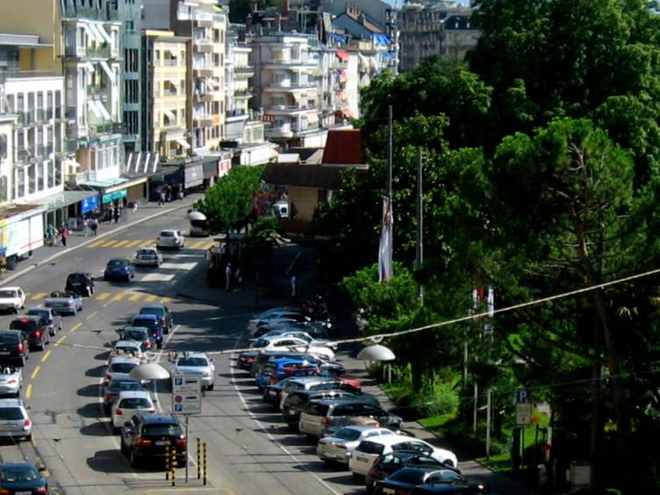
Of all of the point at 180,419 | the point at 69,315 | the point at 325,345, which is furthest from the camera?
the point at 69,315

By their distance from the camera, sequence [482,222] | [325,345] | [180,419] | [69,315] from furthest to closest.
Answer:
[69,315] > [325,345] > [180,419] > [482,222]

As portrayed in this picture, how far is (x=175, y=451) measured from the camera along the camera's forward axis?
4244 centimetres

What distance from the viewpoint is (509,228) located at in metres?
39.2

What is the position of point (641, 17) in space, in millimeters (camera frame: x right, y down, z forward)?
(12417, -9161, 65822)

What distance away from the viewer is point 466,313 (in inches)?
1639

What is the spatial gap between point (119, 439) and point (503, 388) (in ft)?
37.0

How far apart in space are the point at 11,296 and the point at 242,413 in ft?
65.8

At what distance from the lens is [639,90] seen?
62581mm

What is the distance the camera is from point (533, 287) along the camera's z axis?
40409 millimetres

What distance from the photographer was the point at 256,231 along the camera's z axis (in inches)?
3139

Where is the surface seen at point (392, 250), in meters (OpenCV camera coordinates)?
(2.23, 0.09, 59.29)

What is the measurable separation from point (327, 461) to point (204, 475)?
4036 mm

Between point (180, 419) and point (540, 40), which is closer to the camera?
point (180, 419)

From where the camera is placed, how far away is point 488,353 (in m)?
40.2

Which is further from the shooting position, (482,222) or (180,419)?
(180,419)

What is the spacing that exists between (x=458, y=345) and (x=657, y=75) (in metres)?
26.2

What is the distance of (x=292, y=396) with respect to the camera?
50.0m

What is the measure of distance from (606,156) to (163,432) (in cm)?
1346

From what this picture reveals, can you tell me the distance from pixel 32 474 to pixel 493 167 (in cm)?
1294

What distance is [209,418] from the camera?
166 ft

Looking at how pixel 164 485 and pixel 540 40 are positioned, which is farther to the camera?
pixel 540 40

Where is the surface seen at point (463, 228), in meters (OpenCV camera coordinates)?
(3.28, -0.48, 40.68)
